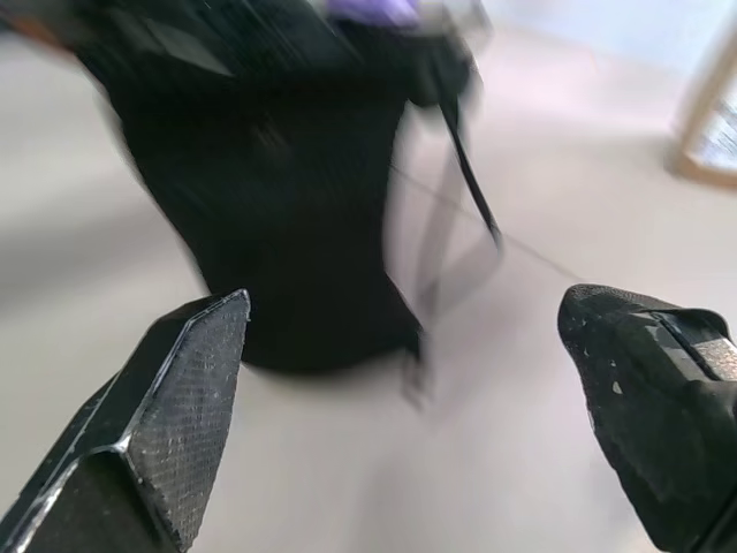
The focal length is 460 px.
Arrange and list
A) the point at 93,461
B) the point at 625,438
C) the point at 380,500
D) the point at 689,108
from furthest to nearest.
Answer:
1. the point at 689,108
2. the point at 380,500
3. the point at 625,438
4. the point at 93,461

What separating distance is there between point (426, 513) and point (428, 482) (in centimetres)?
1.0

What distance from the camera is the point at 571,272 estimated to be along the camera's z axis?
0.231 meters

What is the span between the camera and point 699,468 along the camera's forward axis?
2.34 inches

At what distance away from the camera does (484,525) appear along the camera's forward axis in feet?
0.468

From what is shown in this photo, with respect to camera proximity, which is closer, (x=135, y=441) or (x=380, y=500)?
(x=135, y=441)

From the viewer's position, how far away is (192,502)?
68 mm

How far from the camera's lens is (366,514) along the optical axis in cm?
14.5

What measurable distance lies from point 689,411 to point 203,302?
0.260 feet

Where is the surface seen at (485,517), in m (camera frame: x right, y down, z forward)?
(0.039, 0.077, 0.145)

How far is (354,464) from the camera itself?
0.158m

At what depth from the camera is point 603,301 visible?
3.36 inches

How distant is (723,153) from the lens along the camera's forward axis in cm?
28.1

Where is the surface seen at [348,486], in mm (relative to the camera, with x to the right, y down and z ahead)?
(-5, 70, 152)

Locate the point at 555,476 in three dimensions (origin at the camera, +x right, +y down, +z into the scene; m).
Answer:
(0.065, 0.067, 0.151)

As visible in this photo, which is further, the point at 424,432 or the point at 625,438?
the point at 424,432

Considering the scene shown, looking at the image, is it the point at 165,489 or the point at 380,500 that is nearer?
the point at 165,489

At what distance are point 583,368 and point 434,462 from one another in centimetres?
8.7

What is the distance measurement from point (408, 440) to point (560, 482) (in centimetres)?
5.2

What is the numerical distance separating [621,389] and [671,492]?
0.63 inches

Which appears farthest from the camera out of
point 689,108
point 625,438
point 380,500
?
point 689,108

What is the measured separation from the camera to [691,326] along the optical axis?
69mm
